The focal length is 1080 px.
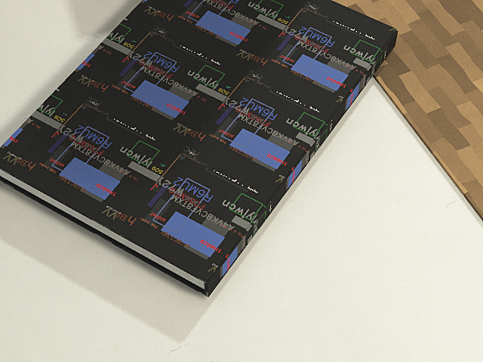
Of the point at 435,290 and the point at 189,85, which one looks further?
the point at 189,85

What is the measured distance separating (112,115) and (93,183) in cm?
4.1

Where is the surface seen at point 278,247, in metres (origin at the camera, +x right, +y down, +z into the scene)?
(0.017, 0.031, 0.495)

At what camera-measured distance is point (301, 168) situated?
515 mm

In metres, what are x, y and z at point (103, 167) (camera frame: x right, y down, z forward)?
(-0.065, -0.007, 0.503)

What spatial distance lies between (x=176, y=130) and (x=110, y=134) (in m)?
0.03

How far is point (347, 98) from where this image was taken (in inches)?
20.92

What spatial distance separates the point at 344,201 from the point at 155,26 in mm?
137

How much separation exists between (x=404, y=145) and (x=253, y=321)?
124 millimetres

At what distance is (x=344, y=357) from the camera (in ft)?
1.52

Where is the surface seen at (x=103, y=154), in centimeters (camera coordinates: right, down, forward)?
(-6.5, -1.2, 50.8)

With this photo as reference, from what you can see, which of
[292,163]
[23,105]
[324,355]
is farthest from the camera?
[23,105]

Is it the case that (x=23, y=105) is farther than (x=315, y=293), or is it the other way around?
(x=23, y=105)

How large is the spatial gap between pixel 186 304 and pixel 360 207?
9.7 centimetres

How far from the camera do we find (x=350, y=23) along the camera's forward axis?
1.837ft

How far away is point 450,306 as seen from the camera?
1.569ft

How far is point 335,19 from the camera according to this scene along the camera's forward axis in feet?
1.84

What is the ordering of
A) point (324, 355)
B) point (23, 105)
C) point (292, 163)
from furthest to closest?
point (23, 105), point (292, 163), point (324, 355)

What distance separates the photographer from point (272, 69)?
1.773ft

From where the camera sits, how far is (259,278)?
1.592 ft

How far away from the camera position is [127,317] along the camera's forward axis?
473 mm

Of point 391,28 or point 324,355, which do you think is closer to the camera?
point 324,355

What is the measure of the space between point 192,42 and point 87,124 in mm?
73
